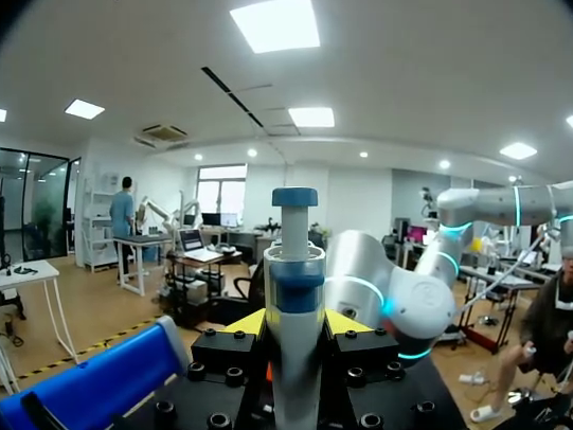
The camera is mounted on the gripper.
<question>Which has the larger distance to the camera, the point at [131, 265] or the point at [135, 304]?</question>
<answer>the point at [131, 265]</answer>
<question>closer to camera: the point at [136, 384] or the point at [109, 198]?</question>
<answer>the point at [136, 384]</answer>
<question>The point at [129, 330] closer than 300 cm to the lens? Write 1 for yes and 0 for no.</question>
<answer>1</answer>
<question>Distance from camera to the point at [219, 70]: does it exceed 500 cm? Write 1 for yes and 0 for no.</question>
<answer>0</answer>
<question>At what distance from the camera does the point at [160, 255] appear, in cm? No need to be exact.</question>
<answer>435 cm</answer>
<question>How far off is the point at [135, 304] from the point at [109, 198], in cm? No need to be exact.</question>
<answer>263 cm</answer>
